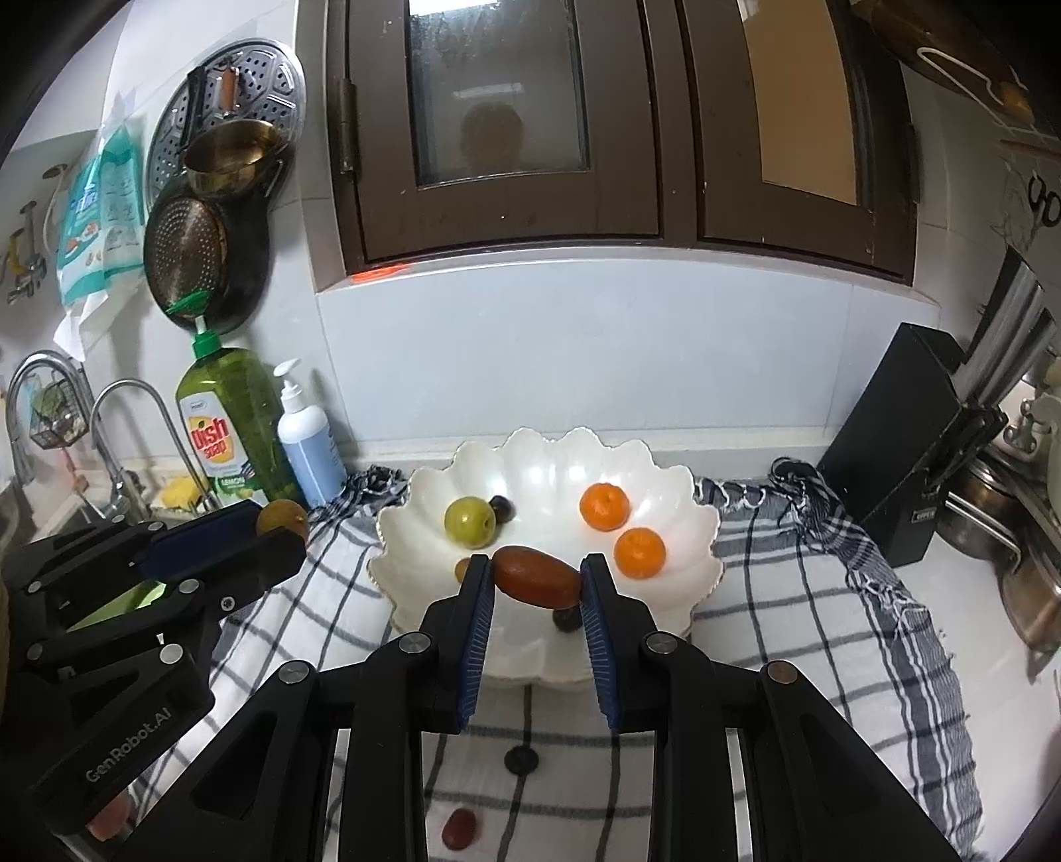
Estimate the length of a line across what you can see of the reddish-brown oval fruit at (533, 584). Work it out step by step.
Physical span ≈ 1.6 cm
Edges: (529, 603), (542, 552)
Span in the image = √((542 − 529)² + (603 − 552)²) = 53 px
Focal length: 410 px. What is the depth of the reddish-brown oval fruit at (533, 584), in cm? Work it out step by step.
Distance = focal length × physical span / span in the image = 410 × 1.6 / 53 = 12.4 cm
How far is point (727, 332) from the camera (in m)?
0.379
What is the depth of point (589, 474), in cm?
42.4
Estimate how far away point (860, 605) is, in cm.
27.6
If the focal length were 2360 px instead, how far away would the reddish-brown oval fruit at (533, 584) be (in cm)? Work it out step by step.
Distance = focal length × physical span / span in the image = 2360 × 1.6 / 53 = 71.2 cm
